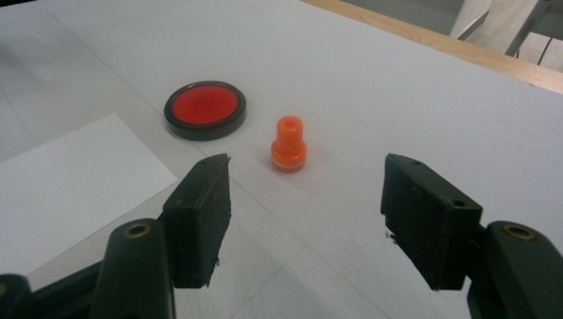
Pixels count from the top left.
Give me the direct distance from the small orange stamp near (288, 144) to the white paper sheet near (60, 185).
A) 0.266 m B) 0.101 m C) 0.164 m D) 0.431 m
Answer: C) 0.164 m
